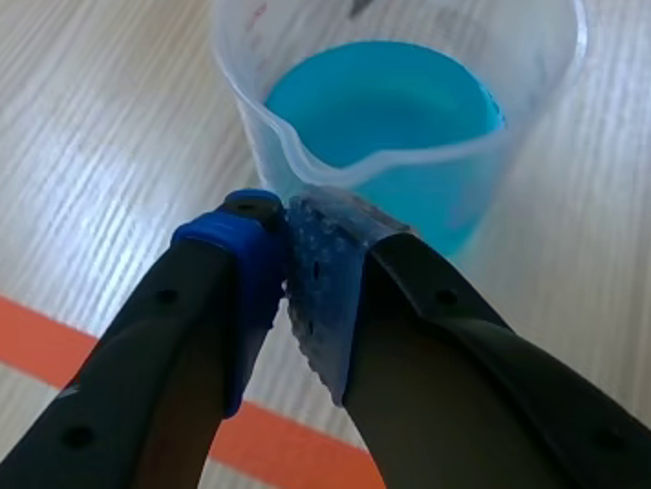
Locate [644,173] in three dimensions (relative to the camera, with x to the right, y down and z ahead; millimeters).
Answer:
(110, -25, 264)

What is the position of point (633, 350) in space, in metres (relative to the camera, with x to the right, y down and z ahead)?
(0.092, 0.032, 0.235)

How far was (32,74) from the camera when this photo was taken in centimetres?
28.5

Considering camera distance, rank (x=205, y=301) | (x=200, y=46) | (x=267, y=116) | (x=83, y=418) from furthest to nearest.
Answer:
1. (x=200, y=46)
2. (x=267, y=116)
3. (x=205, y=301)
4. (x=83, y=418)

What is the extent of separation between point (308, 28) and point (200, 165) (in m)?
0.07

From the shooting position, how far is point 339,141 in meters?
0.24

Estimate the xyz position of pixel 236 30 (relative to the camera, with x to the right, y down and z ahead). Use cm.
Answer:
(-2.5, -6.2, 20.2)

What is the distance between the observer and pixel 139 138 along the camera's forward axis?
0.888ft

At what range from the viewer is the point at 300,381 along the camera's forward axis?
22.8 cm

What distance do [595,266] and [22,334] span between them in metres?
0.19

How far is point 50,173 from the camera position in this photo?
0.26m

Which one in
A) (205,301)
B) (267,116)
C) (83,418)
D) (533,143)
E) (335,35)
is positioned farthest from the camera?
(533,143)

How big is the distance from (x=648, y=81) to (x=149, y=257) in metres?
0.20

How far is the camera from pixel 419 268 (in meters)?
0.09

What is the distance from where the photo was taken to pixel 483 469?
0.07 meters

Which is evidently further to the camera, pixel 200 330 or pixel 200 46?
pixel 200 46

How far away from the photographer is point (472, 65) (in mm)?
236

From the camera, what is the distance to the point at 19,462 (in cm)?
6.1

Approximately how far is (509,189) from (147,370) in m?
0.20

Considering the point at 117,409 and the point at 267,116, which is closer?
the point at 117,409

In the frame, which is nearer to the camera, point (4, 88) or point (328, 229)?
point (328, 229)

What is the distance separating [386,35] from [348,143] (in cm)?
4.1
